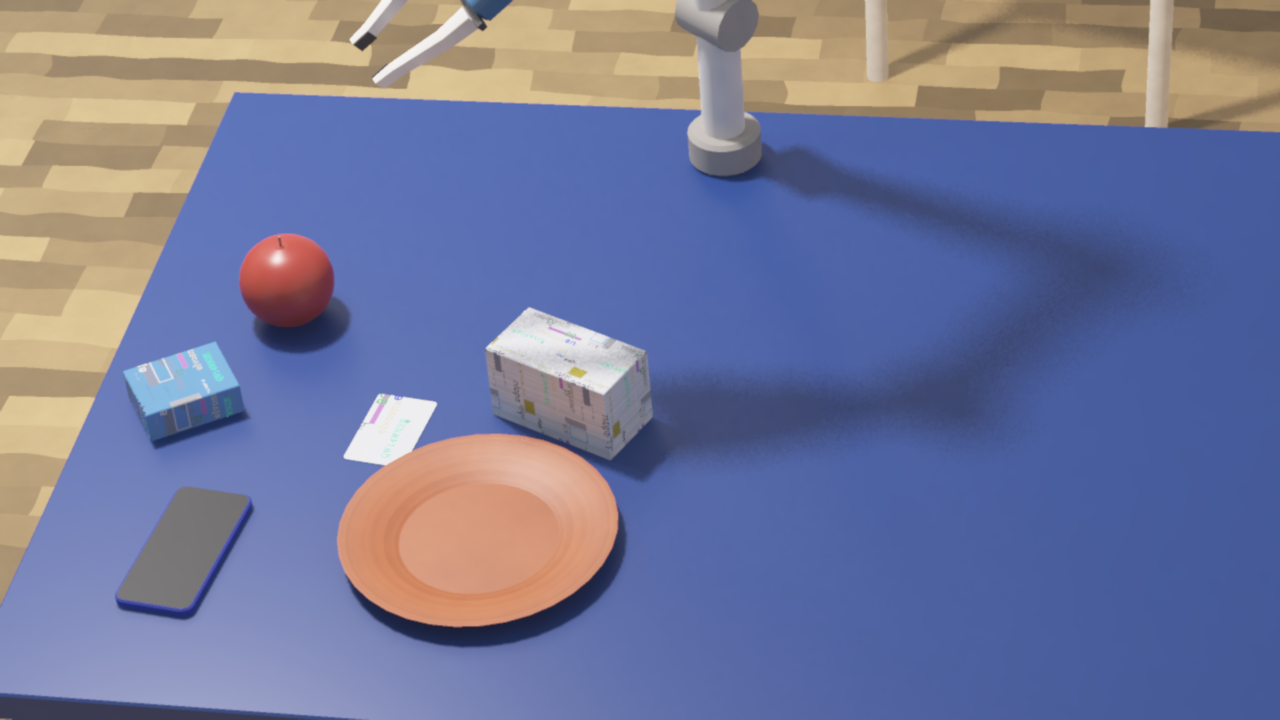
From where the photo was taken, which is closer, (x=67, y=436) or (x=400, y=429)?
(x=400, y=429)

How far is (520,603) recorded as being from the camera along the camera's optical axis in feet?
7.967

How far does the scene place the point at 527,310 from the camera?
2.615 m

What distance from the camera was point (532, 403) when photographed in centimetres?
258.6

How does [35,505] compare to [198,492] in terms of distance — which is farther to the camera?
[35,505]

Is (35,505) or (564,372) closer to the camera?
(564,372)

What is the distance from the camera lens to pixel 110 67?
4.193 m

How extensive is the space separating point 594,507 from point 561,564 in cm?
6.7

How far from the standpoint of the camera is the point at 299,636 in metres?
2.435

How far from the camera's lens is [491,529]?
2.510 meters

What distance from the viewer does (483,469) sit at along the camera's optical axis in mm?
2560

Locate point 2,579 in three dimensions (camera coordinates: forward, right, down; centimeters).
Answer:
(341.8, -70.8, 24.4)

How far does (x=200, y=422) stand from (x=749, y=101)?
1532 mm

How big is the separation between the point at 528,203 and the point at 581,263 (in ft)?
0.353

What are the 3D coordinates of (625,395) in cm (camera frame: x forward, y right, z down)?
(255.6, -1.2, 2.9)

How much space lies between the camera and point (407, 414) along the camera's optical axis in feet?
8.640

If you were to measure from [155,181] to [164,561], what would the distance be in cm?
155.0

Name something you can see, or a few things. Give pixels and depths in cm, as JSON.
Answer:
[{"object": "box", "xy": [183, 391], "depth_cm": 263.3}, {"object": "phone", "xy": [184, 551], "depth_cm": 250.9}]
